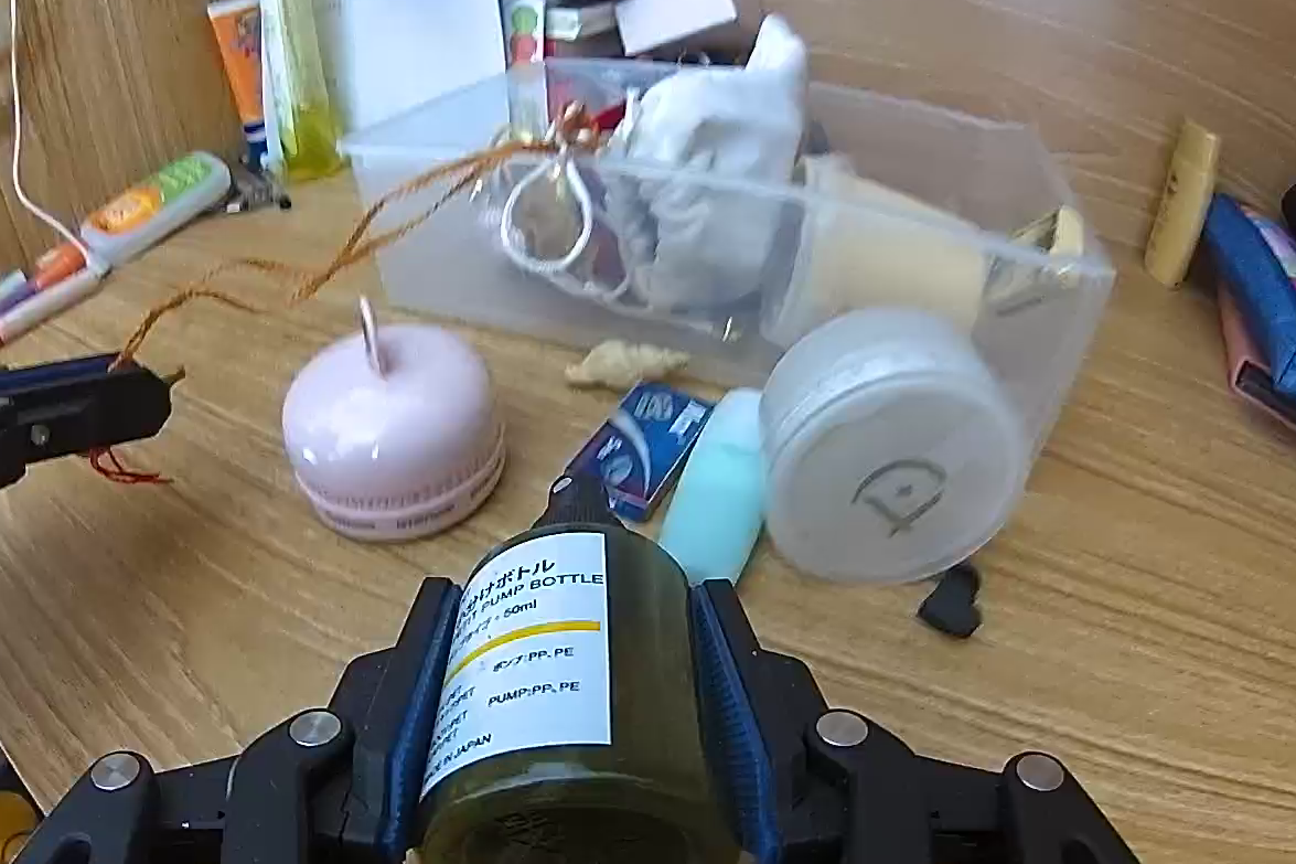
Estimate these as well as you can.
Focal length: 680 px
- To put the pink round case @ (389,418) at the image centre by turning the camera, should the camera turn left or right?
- Left
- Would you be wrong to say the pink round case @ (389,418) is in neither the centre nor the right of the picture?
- No
